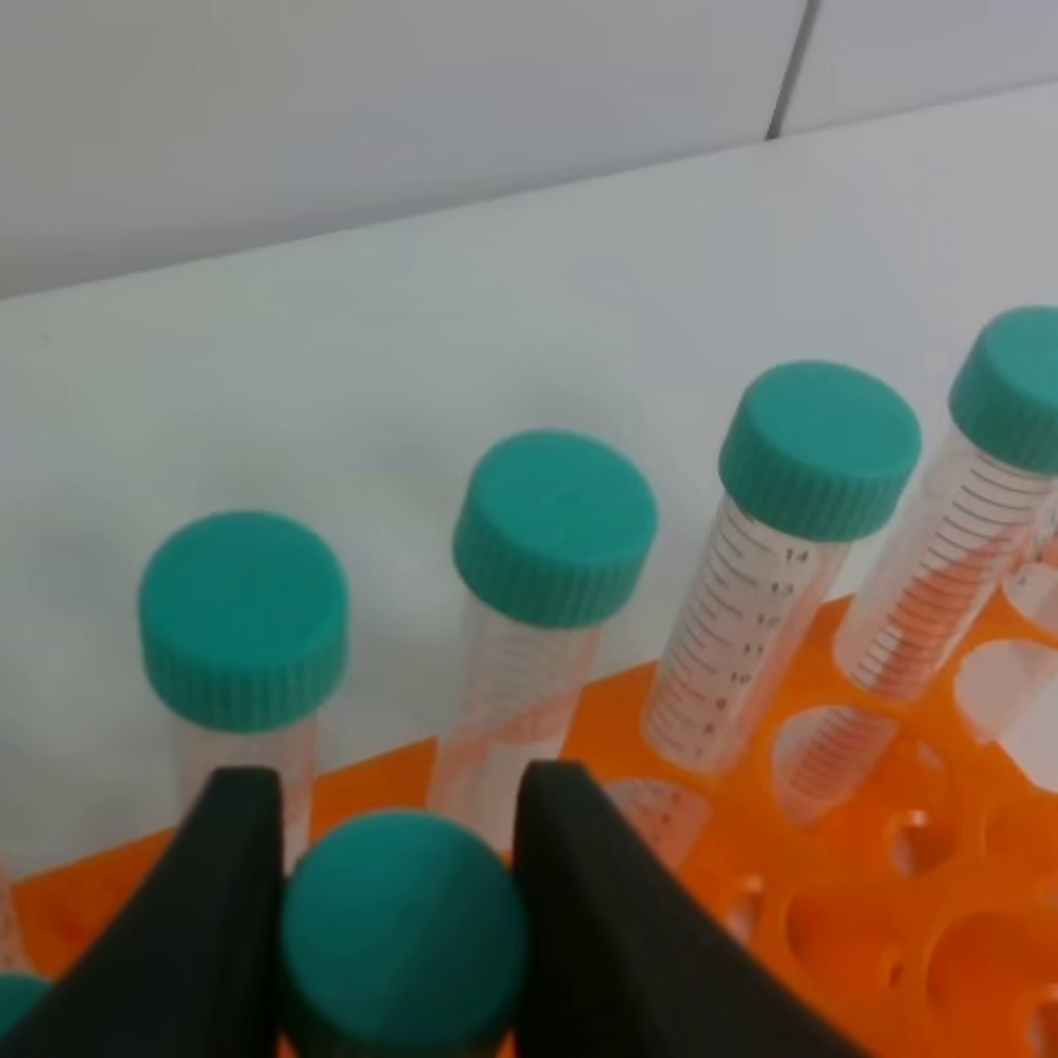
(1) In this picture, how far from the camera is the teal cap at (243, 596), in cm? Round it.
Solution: approx. 13 cm
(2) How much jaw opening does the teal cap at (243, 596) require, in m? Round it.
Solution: approx. 0.02 m
